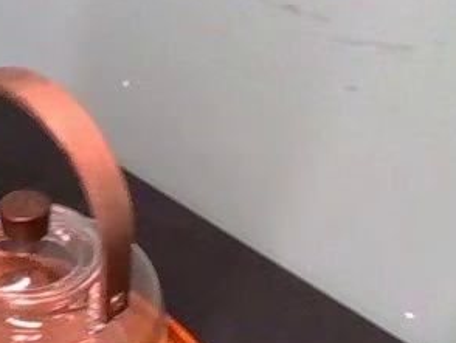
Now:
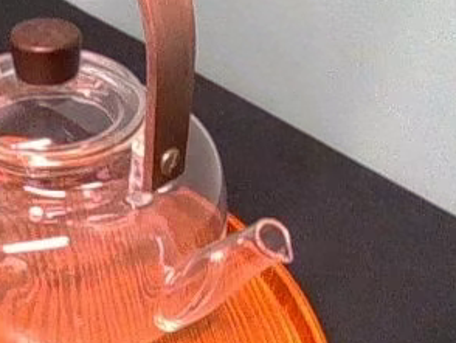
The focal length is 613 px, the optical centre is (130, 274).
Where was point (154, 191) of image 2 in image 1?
[107, 322]
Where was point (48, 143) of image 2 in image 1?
[27, 284]
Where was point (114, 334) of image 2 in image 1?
out of view
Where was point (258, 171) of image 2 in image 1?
[197, 274]
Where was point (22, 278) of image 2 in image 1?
out of view
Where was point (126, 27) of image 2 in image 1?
hidden
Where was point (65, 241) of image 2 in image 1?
out of view
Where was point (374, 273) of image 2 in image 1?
out of view
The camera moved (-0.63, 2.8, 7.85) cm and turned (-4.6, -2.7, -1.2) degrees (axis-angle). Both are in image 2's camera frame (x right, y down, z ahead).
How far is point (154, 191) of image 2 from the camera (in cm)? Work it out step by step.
In image 1: (107, 322)
Lens distortion: small
Without the rotation = (107, 322) rotated by (4.6, 2.7, 1.2) degrees = (135, 272)
Disparity in y = 272 − 191 = 81 px
Pixels from centre = 272 − 274 = -2 px
Depth = (focal length × move down − pixels from centre × move ahead) / disparity = (613 × 2.8 − (-2) × 7.85) / 81 = (1716.4 − (-15.7)) / 81 = 1732.1 / 81 = 21.4 cm
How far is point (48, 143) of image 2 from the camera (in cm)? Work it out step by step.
In image 1: (27, 284)
Lens distortion: small
Without the rotation = (27, 284) rotated by (4.6, 2.7, 1.2) degrees = (57, 233)
Disparity in y = 233 − 143 = 90 px
Pixels from centre = 233 − 274 = -41 px
Depth = (focal length × move down − pixels from centre × move ahead) / disparity = (613 × 2.8 − (-41) × 7.85) / 90 = (1716.4 − (-321.85)) / 90 = 2038.25 / 90 = 22.6 cm
